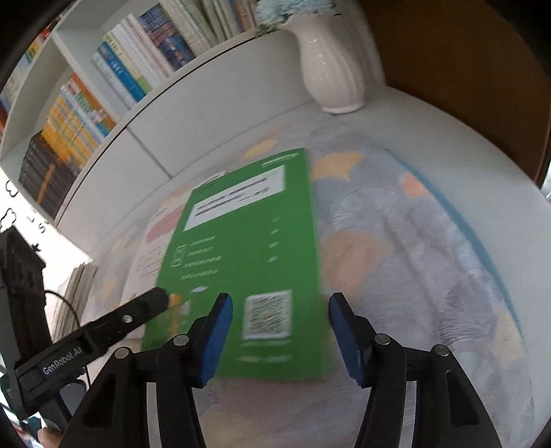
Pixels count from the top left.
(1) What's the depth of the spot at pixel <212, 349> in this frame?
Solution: 0.082 meters
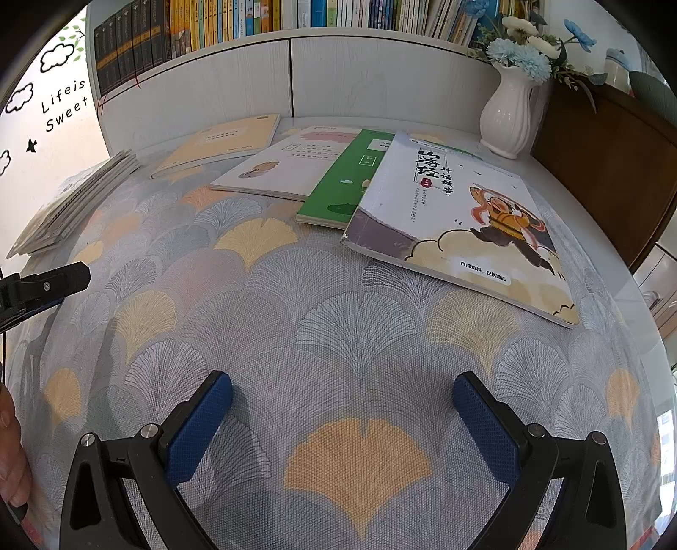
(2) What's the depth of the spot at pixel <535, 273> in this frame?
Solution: 0.143 meters
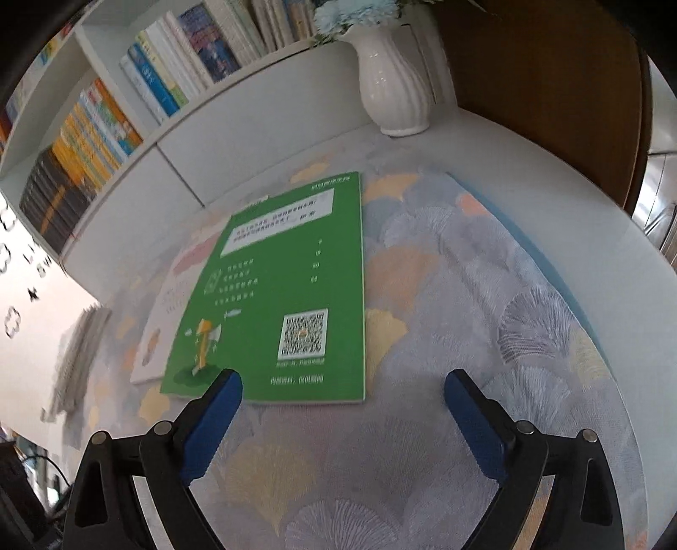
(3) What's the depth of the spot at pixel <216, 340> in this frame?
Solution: 0.175 meters
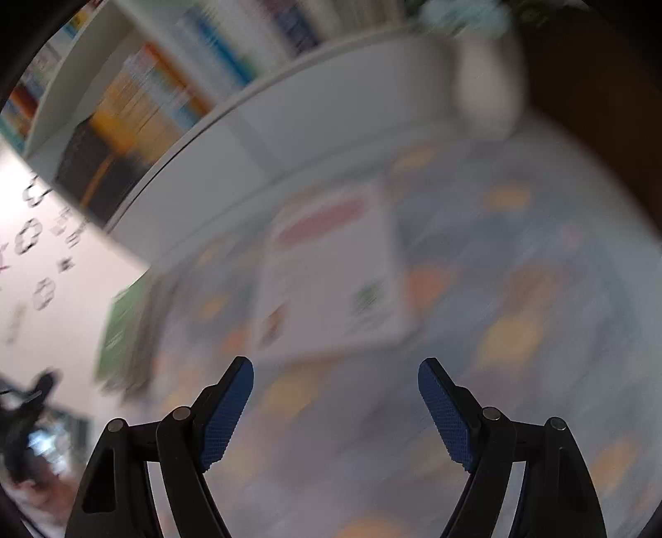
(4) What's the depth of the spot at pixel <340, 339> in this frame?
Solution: 0.220 meters
